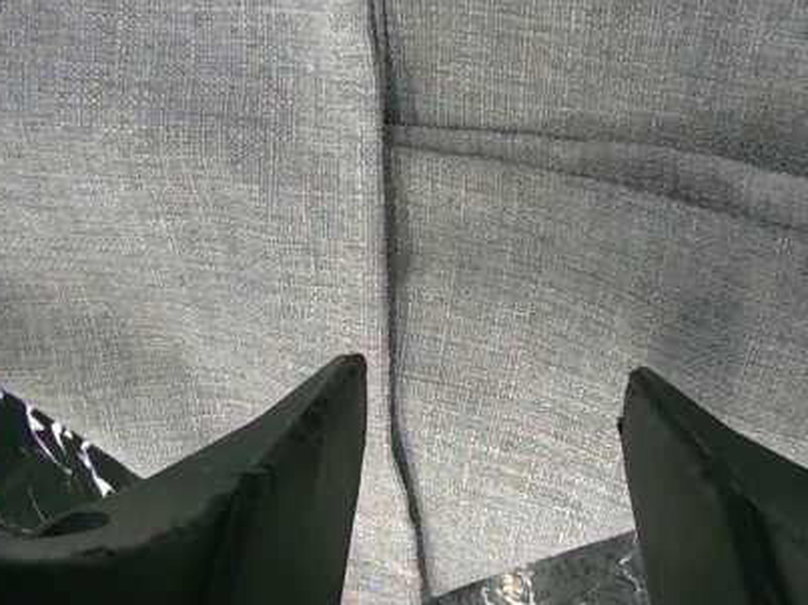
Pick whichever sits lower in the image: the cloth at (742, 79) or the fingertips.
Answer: The fingertips.
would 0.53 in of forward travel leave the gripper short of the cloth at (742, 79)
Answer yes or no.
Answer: Yes.
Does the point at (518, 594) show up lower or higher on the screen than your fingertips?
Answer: Lower.
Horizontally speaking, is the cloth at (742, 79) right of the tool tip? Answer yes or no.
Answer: Yes.
